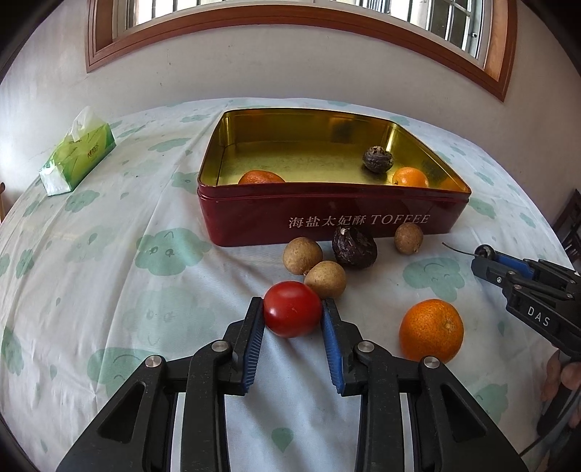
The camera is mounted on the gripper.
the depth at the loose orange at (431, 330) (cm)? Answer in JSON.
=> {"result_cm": 9.5}
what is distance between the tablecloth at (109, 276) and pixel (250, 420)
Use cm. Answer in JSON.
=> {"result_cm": 14.3}
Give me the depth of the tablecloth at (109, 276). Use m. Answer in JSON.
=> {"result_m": 0.129}
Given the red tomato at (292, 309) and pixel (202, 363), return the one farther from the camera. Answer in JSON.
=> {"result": "red tomato at (292, 309)"}
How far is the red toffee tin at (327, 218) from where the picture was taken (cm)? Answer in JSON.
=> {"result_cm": 15.1}
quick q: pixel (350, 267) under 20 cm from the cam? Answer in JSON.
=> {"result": true}
